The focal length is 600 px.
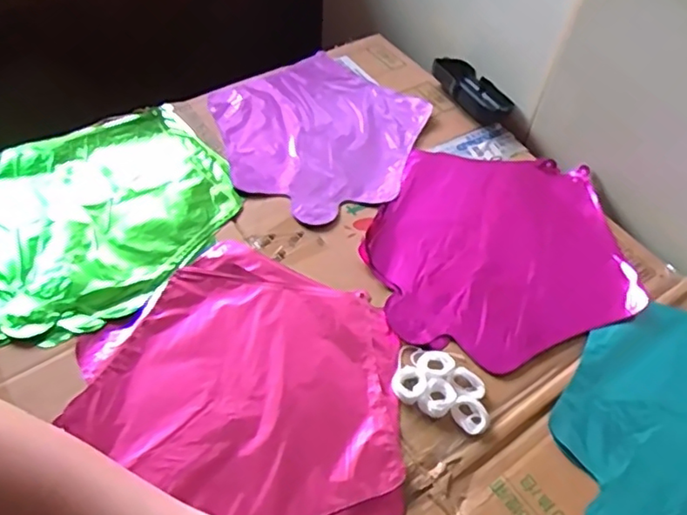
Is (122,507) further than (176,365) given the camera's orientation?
No

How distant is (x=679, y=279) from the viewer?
1.868 feet

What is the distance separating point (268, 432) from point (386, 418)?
0.089 meters

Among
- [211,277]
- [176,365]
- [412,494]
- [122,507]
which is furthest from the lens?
[211,277]

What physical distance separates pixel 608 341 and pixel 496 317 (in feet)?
0.309

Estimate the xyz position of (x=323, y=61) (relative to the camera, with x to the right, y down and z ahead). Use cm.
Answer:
(-2.6, -25.0, 76.2)

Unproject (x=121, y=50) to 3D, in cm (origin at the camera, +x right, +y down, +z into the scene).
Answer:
(-40.0, -37.4, 107.2)

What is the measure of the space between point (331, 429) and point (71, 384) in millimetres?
201

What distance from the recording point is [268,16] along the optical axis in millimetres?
1157

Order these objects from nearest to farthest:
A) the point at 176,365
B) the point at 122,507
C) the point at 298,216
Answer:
1. the point at 122,507
2. the point at 176,365
3. the point at 298,216

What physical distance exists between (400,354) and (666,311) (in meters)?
0.248

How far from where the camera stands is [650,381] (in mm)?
495

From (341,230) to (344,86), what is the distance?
244 mm

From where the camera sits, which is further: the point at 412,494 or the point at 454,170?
the point at 454,170

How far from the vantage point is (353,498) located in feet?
1.367

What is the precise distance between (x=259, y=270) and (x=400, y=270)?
0.417 ft

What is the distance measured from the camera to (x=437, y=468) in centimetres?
43.7

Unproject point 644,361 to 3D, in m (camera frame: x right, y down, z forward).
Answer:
(0.250, 0.087, 0.505)

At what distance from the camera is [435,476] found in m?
0.435

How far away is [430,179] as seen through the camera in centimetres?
62.5

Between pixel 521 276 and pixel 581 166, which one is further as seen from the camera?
pixel 581 166

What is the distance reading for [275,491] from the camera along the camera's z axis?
41.8 centimetres

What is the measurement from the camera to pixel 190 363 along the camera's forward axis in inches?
18.69
